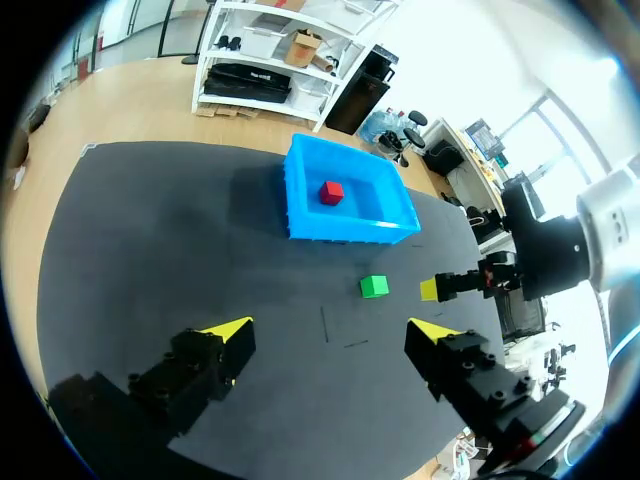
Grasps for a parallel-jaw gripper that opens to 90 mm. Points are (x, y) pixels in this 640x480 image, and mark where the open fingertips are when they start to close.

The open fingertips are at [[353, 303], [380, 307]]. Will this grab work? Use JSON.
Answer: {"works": false, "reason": "slips"}

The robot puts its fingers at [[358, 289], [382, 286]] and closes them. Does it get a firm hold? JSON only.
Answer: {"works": true}

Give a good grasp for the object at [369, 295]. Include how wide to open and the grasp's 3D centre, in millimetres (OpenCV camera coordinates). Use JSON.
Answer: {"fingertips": [[369, 271], [375, 307]], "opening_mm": 59, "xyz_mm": [68, 71, 326]}

